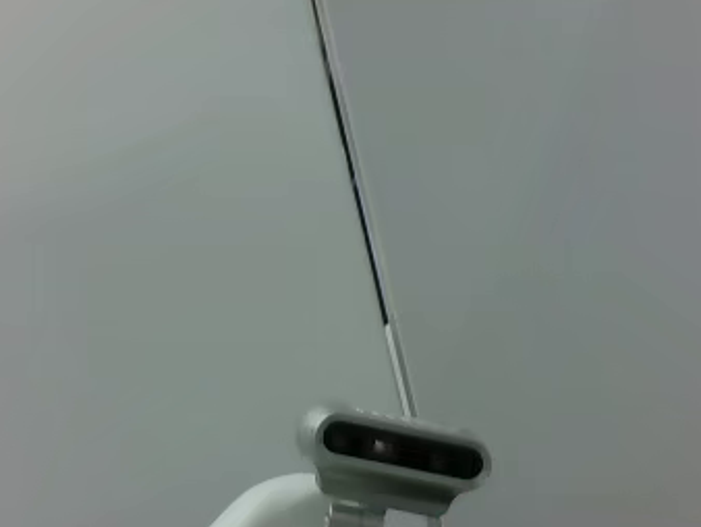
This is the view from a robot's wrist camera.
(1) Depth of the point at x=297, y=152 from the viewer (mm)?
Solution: About 917 mm.
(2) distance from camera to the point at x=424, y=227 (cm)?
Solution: About 91.1 cm.
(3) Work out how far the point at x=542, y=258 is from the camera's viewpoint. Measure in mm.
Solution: About 914 mm.
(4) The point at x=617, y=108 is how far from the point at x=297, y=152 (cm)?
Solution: About 24.0 cm.
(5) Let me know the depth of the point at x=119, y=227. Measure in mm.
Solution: About 908 mm.
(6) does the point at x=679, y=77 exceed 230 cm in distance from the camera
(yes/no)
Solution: No.
